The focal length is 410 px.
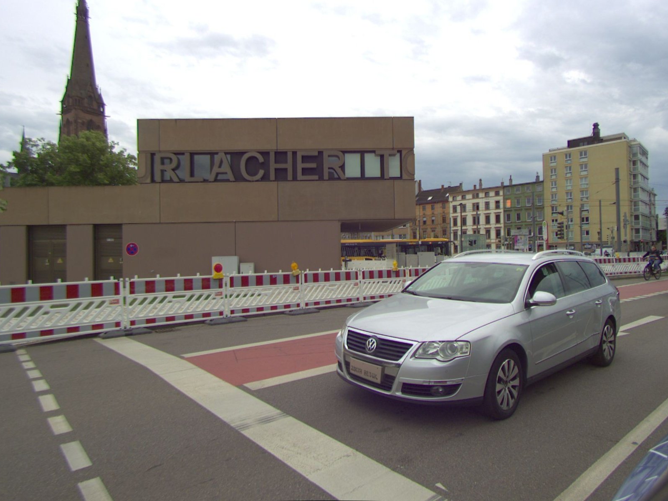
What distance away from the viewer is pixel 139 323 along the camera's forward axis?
8278 mm

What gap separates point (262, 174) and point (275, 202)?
140 centimetres

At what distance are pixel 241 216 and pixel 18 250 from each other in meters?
10.2

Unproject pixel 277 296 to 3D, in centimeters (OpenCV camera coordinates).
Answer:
(-187, 145, 1372)

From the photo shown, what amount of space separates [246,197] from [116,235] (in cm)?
631

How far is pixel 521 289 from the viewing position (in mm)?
4362

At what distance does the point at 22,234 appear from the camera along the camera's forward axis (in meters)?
18.7

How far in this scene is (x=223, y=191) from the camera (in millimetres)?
19001

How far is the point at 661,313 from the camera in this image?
9912 mm

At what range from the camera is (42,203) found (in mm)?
18713

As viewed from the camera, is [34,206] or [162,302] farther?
[34,206]

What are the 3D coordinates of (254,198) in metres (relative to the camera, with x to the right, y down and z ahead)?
(-3.64, -2.33, 19.04)

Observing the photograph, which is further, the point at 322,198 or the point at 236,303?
the point at 322,198

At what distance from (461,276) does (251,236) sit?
560 inches

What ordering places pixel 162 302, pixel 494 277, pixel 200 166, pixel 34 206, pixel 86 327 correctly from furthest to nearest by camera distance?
pixel 200 166 → pixel 34 206 → pixel 162 302 → pixel 86 327 → pixel 494 277

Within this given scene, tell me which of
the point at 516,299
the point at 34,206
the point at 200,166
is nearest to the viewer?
the point at 516,299

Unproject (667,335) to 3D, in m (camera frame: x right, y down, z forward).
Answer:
(5.92, 1.44, 7.43)

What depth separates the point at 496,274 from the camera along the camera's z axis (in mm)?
6627

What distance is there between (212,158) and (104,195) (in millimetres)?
5146

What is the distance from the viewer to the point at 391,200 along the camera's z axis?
63.1ft

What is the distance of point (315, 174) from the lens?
63.5 feet

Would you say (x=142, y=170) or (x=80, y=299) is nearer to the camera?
(x=80, y=299)

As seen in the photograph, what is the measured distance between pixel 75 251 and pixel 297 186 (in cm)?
1051
